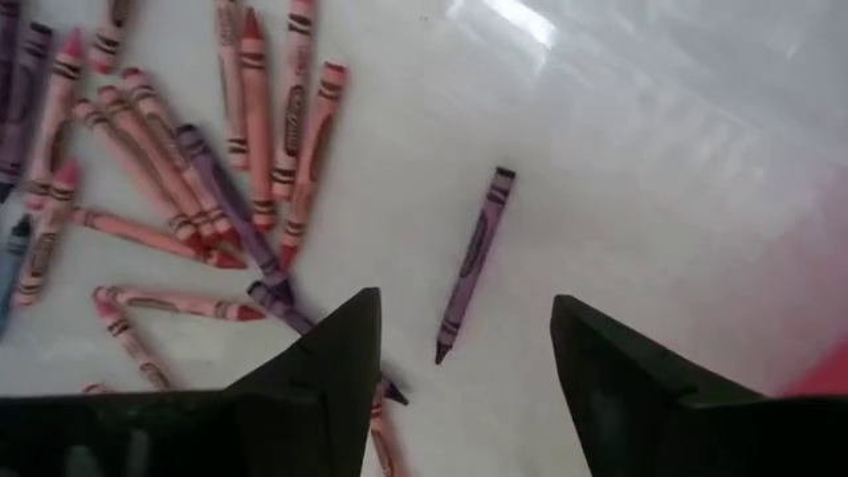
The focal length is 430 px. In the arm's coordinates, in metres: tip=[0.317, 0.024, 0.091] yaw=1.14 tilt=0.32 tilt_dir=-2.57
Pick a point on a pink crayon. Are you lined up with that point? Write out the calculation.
Pink crayon: at (45, 163)
Where the gripper would land: (501, 255)
Gap right in the image ≈ -0.221 m
Gap up in the image ≈ 0.035 m
Image right, in the arm's axes = (cos(yaw), sin(yaw)) = (cos(1.14), sin(1.14)) = (0.418, 0.909)
Image up, in the arm's axes = (-sin(yaw), cos(yaw)) = (-0.909, 0.418)
Move = gap right · image right + gap up · image up = -0.221 · (0.418, 0.909) + 0.035 · (-0.909, 0.418) = (-0.124, -0.186) m
New position = tip + move = (0.317, 0.024) + (-0.124, -0.186) = (0.193, -0.162) m
Length of the move = √((-0.124)² + (-0.186)²) = 0.224 m
Lined up (within 0.02 m)? 0.224 ≥ 0.02, so no
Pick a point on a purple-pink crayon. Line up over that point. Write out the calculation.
Purple-pink crayon: at (31, 72)
Where the gripper would land: (501, 255)
Gap right in the image ≈ -0.219 m
Gap up in the image ≈ 0.077 m
Image right, in the arm's axes = (cos(yaw), sin(yaw)) = (cos(1.14), sin(1.14)) = (0.418, 0.909)
Image up, in the arm's axes = (-sin(yaw), cos(yaw)) = (-0.909, 0.418)
Move = gap right · image right + gap up · image up = -0.219 · (0.418, 0.909) + 0.077 · (-0.909, 0.418) = (-0.162, -0.167) m
New position = tip + move = (0.317, 0.024) + (-0.162, -0.167) = (0.155, -0.143) m
Length of the move = √((-0.162)² + (-0.167)²) = 0.233 m
Lined up already (within 0.02 m)? 0.233 ≥ 0.02, so no
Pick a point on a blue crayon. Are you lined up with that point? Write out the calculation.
Blue crayon: at (13, 256)
Where the gripper would land: (501, 255)
Gap right in the image ≈ -0.254 m
Gap up in the image ≈ -0.013 m
Image right, in the arm's axes = (cos(yaw), sin(yaw)) = (cos(1.14), sin(1.14)) = (0.418, 0.909)
Image up, in the arm's axes = (-sin(yaw), cos(yaw)) = (-0.909, 0.418)
Move = gap right · image right + gap up · image up = -0.254 · (0.418, 0.909) + (-0.013) · (-0.909, 0.418) = (-0.094, -0.236) m
New position = tip + move = (0.317, 0.024) + (-0.094, -0.236) = (0.223, -0.212) m
Length of the move = √((-0.094)² + (-0.236)²) = 0.254 m
Lined up (within 0.02 m)? 0.254 ≥ 0.02, so no
